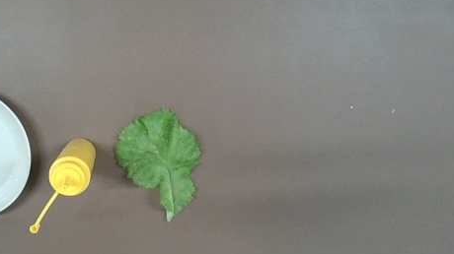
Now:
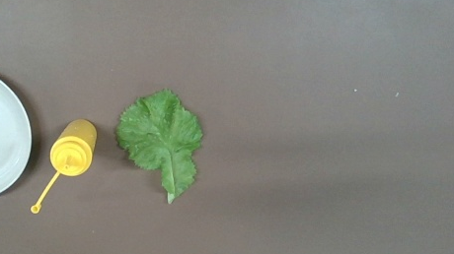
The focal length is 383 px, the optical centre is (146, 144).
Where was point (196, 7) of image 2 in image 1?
[193, 27]
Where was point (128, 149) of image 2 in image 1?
[127, 167]
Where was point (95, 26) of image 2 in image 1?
[93, 47]
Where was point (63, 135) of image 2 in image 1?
[62, 155]
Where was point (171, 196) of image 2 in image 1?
[170, 214]
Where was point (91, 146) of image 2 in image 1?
[89, 165]
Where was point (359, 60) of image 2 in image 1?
[355, 78]
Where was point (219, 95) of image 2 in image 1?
[216, 113]
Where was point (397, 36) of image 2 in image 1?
[391, 54]
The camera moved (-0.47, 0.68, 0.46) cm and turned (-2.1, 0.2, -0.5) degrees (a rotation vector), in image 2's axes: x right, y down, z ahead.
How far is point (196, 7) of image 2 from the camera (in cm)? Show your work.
In image 1: (193, 27)
Lens distortion: small
Without the rotation = (193, 27) rotated by (2.1, -0.2, 0.5) degrees = (193, 12)
Shift in y = 12 - 7 = 5 px, too small to triangulate
Depth: about 53.6 cm
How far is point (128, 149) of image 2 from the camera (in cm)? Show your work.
In image 1: (127, 167)
Lens distortion: small
Without the rotation = (127, 167) rotated by (2.1, -0.2, 0.5) degrees = (126, 153)
Shift in y = 153 - 149 = 4 px, too small to triangulate
Depth: about 55.8 cm
